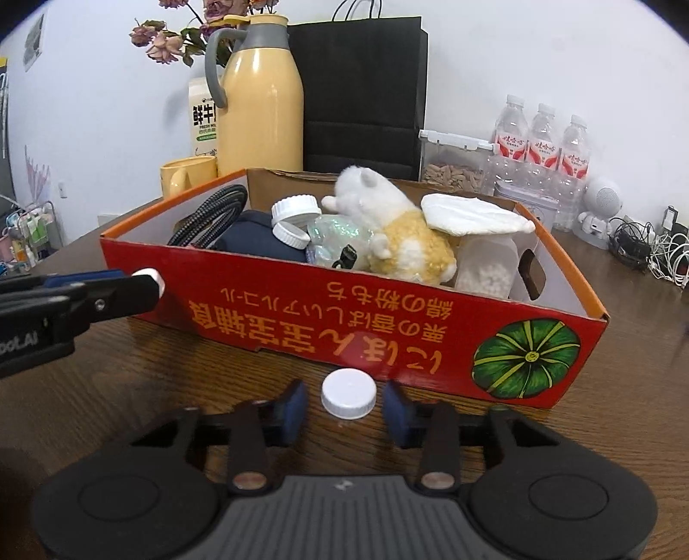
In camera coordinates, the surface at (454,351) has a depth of 16cm.
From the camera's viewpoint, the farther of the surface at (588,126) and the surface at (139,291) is the surface at (588,126).
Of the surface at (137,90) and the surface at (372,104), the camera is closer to the surface at (372,104).
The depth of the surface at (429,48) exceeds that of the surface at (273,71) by 8cm.
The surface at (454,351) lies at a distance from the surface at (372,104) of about 46cm.
